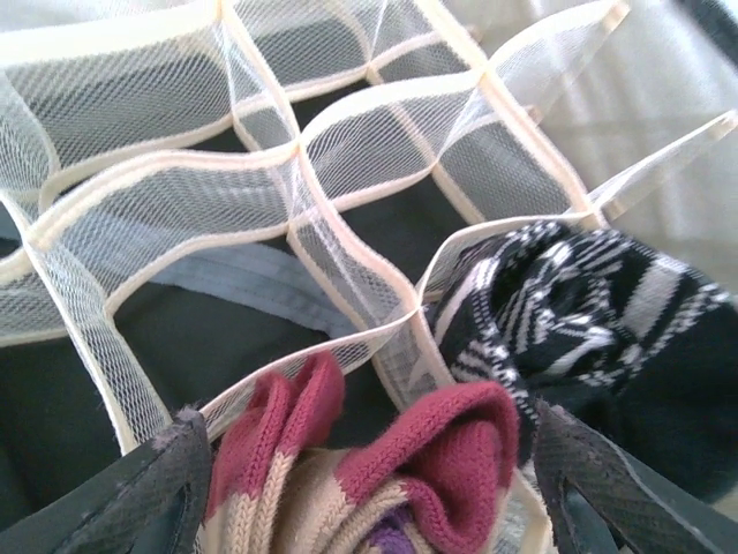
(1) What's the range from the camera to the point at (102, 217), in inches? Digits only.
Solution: 5.2
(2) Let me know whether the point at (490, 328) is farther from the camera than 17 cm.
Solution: no
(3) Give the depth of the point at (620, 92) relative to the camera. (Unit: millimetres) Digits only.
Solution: 211
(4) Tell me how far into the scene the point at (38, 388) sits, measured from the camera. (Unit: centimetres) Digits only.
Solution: 17.0
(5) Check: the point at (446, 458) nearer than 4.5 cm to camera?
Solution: no
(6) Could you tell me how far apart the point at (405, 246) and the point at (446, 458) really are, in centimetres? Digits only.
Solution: 13.3
